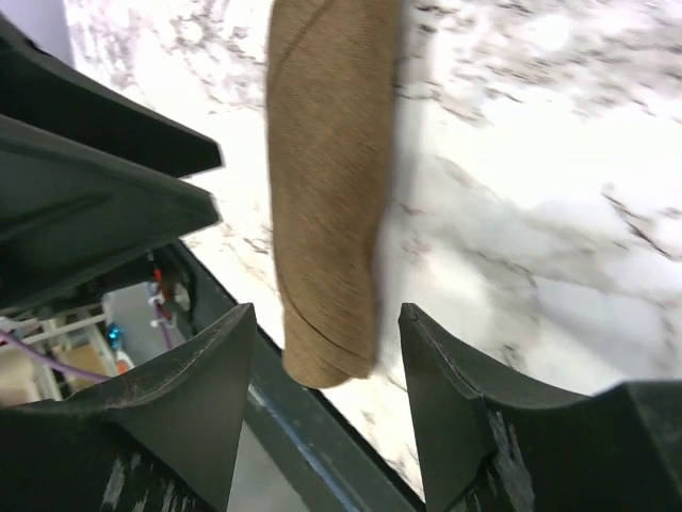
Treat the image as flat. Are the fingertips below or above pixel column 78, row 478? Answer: above
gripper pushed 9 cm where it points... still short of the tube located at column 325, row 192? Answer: no
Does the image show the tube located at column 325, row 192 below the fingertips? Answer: no
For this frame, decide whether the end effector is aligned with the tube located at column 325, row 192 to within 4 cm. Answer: yes
